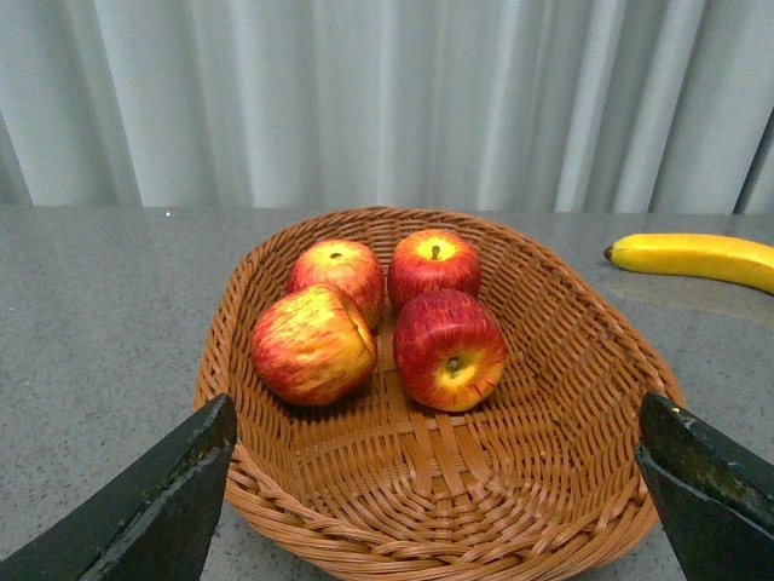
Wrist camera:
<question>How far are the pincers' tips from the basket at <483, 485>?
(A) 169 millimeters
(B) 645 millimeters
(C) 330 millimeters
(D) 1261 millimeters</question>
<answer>A</answer>
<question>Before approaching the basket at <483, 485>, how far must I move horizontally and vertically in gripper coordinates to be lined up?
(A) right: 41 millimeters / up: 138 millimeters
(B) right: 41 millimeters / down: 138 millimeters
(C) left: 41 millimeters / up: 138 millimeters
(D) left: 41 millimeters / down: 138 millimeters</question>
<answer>B</answer>
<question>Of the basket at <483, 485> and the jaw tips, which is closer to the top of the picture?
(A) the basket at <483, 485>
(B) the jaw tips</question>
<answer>B</answer>
